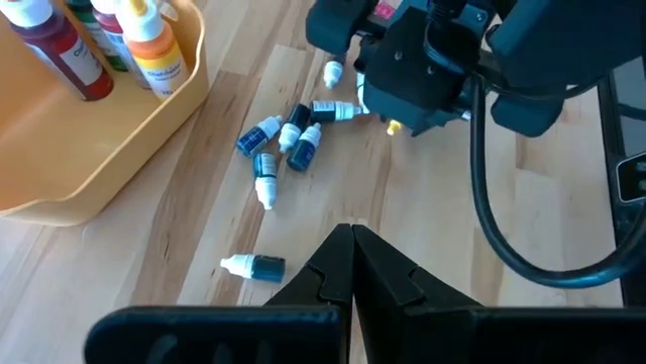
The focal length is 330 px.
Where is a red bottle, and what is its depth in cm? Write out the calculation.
Location: (41, 24)
Edges: (42, 59), (74, 28)
Apparent span = sqrt((74 - 42)^2 + (59 - 28)^2) = 45 px
Real span ≈ 3.4 cm
Depth = focal length * real span / apparent span = 330 * 3.4 / 45 = 24.9 cm
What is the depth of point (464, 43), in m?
0.19
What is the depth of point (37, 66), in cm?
28.2
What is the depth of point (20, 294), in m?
0.24
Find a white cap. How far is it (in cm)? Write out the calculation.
Location: (238, 264)
Edges: (221, 260), (251, 266)
Apparent span = sqrt((251 - 221)^2 + (266 - 260)^2) = 31 px
Real span ≈ 2.5 cm
Depth = focal length * real span / apparent span = 330 * 2.5 / 31 = 26.6 cm
